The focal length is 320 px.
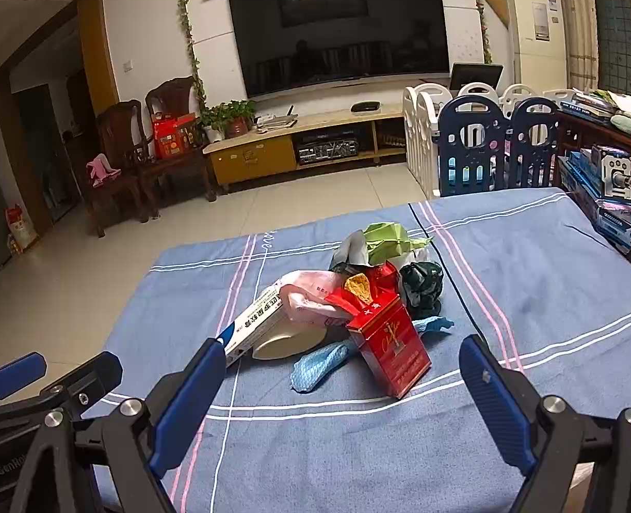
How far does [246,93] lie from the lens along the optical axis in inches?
90.90

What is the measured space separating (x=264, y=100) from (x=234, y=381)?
2.467m

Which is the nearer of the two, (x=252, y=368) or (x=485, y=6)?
(x=252, y=368)

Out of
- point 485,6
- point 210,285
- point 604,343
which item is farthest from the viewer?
point 485,6

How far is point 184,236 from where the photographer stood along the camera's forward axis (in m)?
1.901

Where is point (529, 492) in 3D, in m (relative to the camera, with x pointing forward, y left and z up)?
(0.040, -0.042, -0.049)

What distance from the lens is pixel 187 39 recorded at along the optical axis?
2048mm

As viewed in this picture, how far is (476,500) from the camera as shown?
0.584 feet

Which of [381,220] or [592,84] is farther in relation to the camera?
[592,84]

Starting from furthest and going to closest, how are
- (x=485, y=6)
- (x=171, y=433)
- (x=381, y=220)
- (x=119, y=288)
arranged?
(x=485, y=6) → (x=119, y=288) → (x=381, y=220) → (x=171, y=433)

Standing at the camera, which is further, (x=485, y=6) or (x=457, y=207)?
(x=485, y=6)

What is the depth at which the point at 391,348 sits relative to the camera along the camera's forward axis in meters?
0.283

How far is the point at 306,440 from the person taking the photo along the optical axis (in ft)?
0.876

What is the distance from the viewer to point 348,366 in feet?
1.101

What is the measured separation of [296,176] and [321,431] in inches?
86.38

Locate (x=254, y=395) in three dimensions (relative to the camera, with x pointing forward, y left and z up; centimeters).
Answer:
(32.5, 7.0, -15.3)

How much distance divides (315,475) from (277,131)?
6.995ft

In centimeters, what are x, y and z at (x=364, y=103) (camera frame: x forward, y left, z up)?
(225.6, -36.2, 119.4)

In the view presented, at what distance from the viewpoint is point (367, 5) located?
1.882 meters

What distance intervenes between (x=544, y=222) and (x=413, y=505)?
50.3cm

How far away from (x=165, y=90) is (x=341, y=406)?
2.842 meters

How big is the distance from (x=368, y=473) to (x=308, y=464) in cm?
5.5

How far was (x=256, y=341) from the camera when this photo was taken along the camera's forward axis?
0.352m
